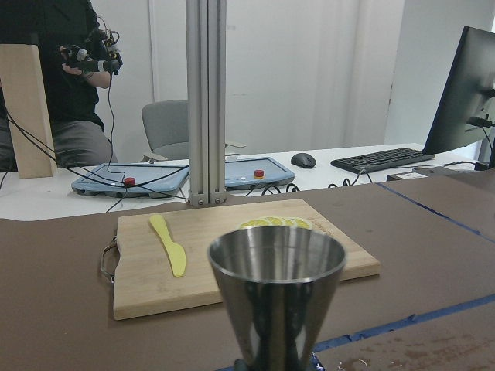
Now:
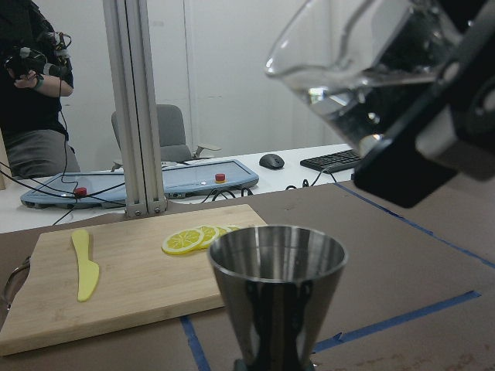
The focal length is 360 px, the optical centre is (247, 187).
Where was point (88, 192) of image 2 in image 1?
[136, 182]
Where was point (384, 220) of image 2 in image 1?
[432, 219]
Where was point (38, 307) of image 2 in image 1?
[140, 280]
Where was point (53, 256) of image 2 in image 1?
[138, 237]
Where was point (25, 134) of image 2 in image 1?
[67, 125]
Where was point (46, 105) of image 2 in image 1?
[86, 97]
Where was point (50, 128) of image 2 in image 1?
[89, 120]
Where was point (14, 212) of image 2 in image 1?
[65, 199]
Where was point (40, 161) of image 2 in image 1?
[81, 151]
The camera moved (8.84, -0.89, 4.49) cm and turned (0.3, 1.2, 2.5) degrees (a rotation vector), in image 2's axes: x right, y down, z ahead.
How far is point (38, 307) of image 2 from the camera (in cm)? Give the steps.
Match in image 1: (140, 280)
Lens distortion: small
Corrected for the turn = (140, 280) rotated by (-0.3, -1.2, -2.5) degrees = (136, 287)
Disparity in x = 136 − 38 = 98 px
Pixels from centre = 136 − 247 = -111 px
Depth = (focal length × move right − pixels from centre × move ahead) ÷ disparity = (360 × 8.84 − (-111) × 4.49) ÷ 98 = (3182.4 − (-498.39)) ÷ 98 = 3680.79 ÷ 98 = 37.6 cm
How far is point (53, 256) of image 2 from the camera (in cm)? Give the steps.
Match in image 1: (138, 237)
Lens distortion: small
Corrected for the turn = (138, 237) rotated by (-0.3, -1.2, -2.5) degrees = (132, 244)
Disparity in x = 132 − 53 = 79 px
Pixels from centre = 132 − 247 = -115 px
Depth = (focal length × move right − pixels from centre × move ahead) ÷ disparity = (360 × 8.84 − (-115) × 4.49) ÷ 79 = (3182.4 − (-516.35)) ÷ 79 = 3698.75 ÷ 79 = 46.8 cm
